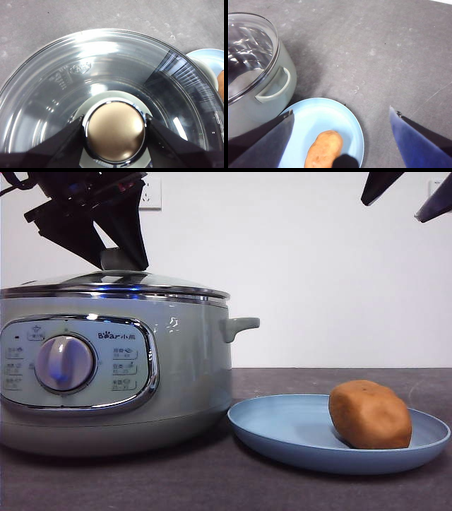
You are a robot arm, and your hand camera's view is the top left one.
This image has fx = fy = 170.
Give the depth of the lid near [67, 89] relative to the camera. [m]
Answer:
Approximately 0.180 m.
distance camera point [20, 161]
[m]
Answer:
Point [20, 161] sits about 0.059 m away.
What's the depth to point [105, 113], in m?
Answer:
It's 0.112 m away.
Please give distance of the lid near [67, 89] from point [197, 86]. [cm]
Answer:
~13.1 cm
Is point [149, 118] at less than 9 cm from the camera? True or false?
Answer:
false
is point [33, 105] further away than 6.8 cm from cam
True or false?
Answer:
true
